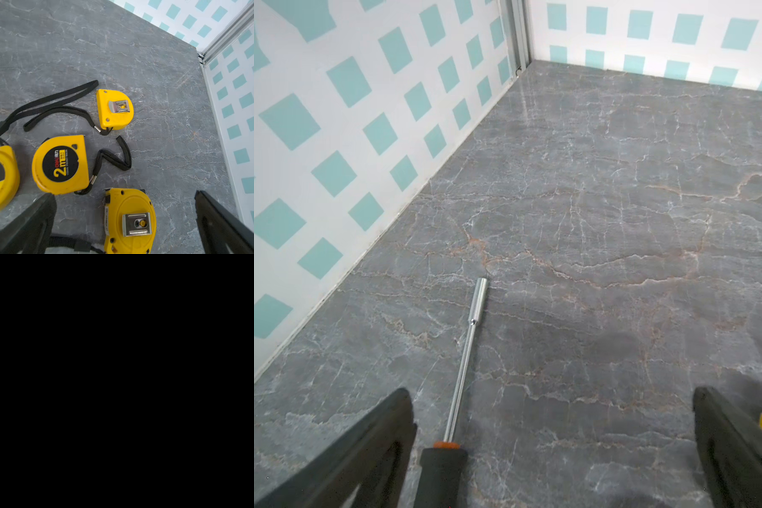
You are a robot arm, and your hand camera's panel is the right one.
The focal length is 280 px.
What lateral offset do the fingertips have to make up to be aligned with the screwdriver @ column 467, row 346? 5.5 centimeters to the left.
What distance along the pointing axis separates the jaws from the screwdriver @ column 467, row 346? 7.9 centimeters.
